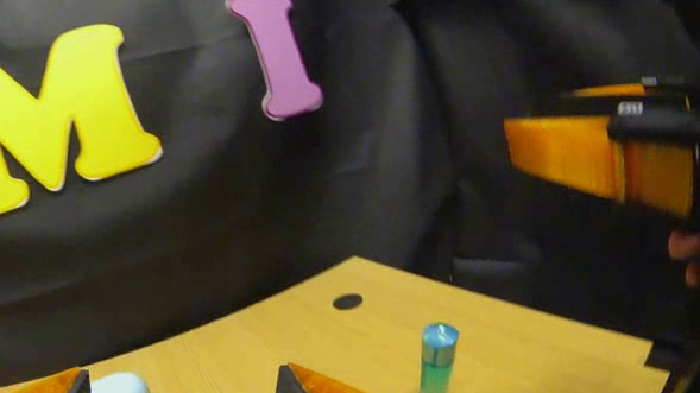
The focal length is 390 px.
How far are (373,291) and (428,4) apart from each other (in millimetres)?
729

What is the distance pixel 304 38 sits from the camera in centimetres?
71.5

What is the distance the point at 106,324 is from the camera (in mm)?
492

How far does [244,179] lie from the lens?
64.0 cm

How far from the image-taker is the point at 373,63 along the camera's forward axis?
81.9cm

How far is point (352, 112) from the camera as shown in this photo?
2.607 ft

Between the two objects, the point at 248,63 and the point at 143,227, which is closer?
the point at 143,227

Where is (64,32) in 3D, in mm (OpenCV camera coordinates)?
(-418, -320, 424)

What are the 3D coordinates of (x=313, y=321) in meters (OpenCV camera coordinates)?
(-0.049, 0.230, 0.593)

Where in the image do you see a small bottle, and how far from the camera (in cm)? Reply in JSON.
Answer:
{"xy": [436, 369], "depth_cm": 31.3}

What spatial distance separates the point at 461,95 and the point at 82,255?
2.882ft

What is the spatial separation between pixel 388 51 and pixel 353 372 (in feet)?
2.443

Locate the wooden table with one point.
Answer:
[536,373]

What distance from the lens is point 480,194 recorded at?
927mm

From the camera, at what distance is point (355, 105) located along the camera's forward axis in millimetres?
798

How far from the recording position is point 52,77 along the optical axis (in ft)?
1.367

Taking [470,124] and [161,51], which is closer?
[161,51]

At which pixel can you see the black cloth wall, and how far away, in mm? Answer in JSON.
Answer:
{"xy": [143, 254], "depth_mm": 529}

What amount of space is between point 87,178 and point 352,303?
498 mm

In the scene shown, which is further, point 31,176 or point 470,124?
point 470,124
